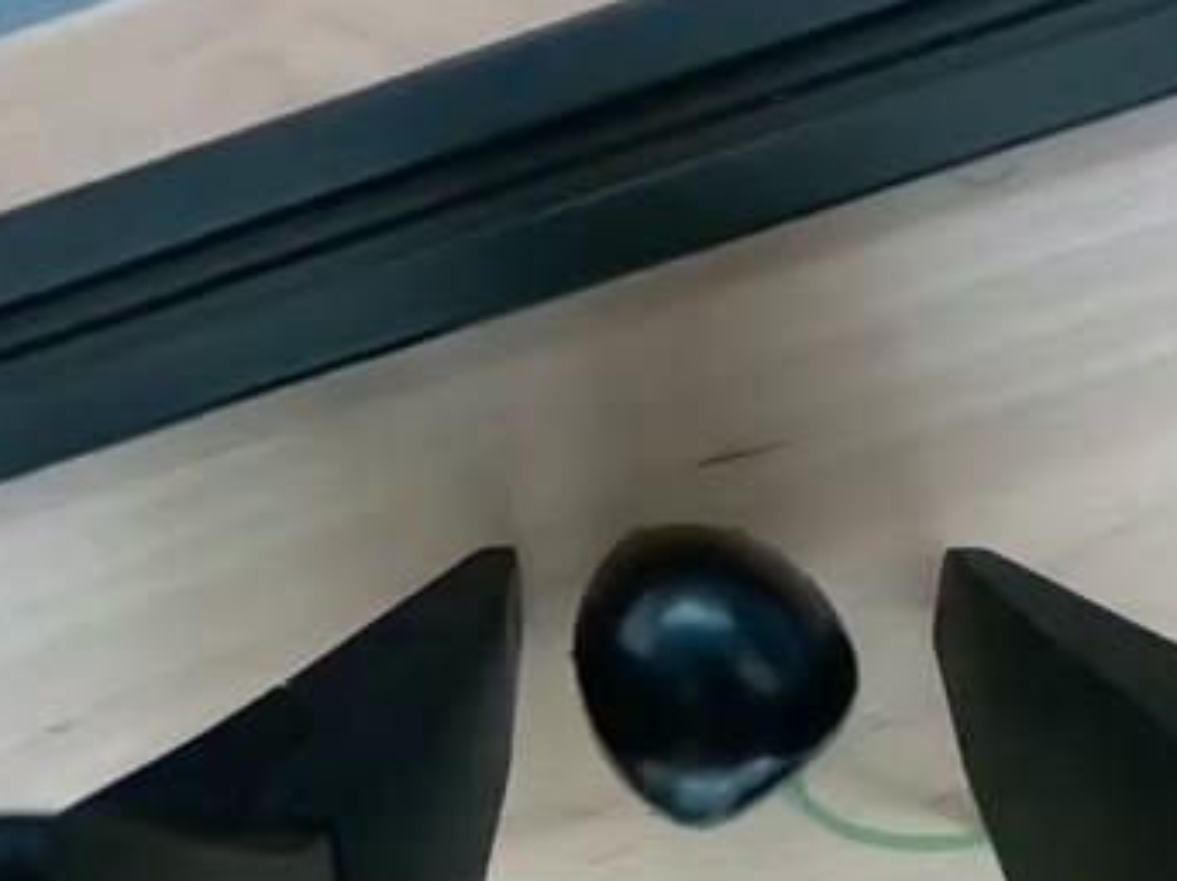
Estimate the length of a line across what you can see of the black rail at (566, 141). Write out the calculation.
Real span: about 2.1 cm
Edges: (531, 35), (610, 274)
Span in the image = sqrt((610 - 531)^2 + (274 - 35)^2) = 252 px
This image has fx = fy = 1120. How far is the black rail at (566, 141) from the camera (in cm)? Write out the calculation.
Distance = focal length * real span / span in the image = 1120 * 2.1 / 252 = 9.3 cm
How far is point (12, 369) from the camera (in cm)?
9.6
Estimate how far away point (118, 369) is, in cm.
9.5
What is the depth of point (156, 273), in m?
0.097
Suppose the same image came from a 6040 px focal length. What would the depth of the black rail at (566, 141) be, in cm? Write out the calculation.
Distance = focal length * real span / span in the image = 6040 * 2.1 / 252 = 50.3 cm
